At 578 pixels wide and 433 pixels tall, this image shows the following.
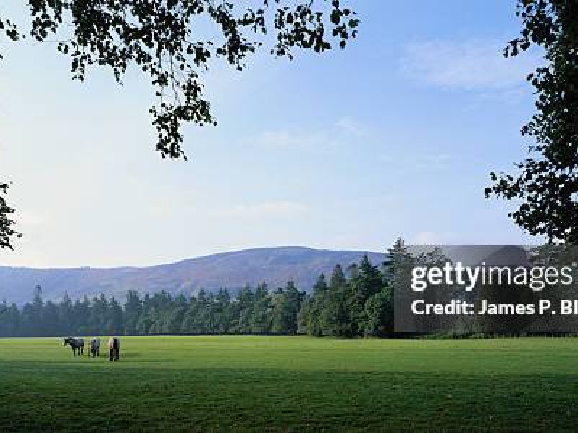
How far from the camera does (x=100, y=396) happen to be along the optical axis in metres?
21.5

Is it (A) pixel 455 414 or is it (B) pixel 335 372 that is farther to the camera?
(B) pixel 335 372

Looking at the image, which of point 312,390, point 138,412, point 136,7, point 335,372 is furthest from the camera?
point 335,372

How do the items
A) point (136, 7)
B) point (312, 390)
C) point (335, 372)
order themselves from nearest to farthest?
1. point (136, 7)
2. point (312, 390)
3. point (335, 372)

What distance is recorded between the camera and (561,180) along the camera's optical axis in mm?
16518

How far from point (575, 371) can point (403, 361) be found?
1178cm

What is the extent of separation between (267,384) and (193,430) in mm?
9975

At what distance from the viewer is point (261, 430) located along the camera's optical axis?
49.5 feet

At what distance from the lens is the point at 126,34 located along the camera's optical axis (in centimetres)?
1159

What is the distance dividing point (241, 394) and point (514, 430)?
33.5ft

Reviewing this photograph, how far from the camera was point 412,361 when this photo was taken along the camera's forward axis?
3924cm

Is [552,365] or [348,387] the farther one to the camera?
[552,365]

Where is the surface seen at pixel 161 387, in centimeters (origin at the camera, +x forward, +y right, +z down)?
(2397, -513, 691)

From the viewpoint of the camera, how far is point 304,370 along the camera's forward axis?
32.5 metres

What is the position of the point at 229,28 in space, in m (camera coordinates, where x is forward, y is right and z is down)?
(11.55, -1.15, -3.69)

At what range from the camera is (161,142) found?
12339 mm

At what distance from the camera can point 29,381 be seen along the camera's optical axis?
2700 centimetres

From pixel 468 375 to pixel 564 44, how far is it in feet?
63.5

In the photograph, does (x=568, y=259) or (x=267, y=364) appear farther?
(x=267, y=364)

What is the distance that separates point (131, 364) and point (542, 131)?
101 feet

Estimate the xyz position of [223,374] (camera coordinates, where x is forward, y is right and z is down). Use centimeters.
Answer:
(3008, -330, 805)

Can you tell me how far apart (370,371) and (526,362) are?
12106mm

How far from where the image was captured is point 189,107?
485 inches
